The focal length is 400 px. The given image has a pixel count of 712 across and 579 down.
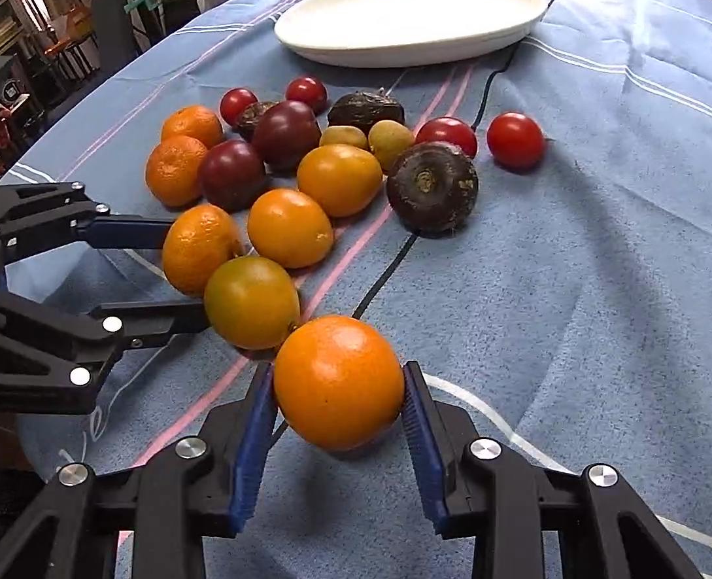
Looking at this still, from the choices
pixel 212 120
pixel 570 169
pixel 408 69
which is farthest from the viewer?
pixel 408 69

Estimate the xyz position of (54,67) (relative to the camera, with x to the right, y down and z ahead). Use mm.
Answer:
(-2943, -2145, 2661)

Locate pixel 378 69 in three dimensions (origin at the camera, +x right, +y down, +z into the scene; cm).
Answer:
(1.9, -17.4, 28.5)

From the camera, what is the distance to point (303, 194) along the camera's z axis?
0.176 m

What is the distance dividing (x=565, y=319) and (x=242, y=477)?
0.131m

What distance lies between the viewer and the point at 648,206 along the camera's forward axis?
16.3 centimetres

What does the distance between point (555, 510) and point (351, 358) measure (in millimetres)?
63

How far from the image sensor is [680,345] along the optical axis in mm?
115

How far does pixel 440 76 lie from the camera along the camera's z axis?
10.26 inches

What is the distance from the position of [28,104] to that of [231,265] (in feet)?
13.082

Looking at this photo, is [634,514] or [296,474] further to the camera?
[296,474]

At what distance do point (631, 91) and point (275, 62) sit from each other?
30.8 cm

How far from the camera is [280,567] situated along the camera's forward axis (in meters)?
0.105

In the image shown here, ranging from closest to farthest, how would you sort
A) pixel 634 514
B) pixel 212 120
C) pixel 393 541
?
1. pixel 634 514
2. pixel 393 541
3. pixel 212 120

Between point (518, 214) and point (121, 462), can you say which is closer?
point (121, 462)

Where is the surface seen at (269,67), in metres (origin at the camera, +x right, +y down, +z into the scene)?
(-0.078, -0.203, 0.323)

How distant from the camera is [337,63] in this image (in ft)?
0.882

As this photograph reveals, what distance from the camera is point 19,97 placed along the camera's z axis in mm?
2447

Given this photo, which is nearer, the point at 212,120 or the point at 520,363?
the point at 520,363

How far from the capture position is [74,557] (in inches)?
1.64

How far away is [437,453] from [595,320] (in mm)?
103

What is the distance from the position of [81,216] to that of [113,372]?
80mm

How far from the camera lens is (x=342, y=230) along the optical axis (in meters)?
0.193
